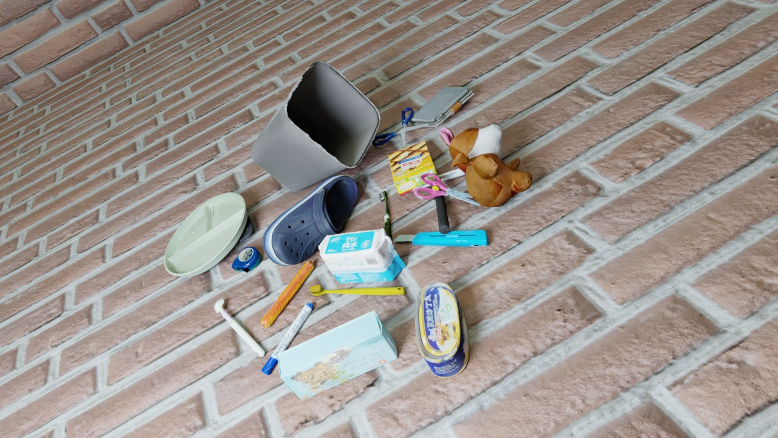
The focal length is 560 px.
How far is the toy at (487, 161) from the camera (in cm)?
105.0
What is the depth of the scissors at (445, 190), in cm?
107.1
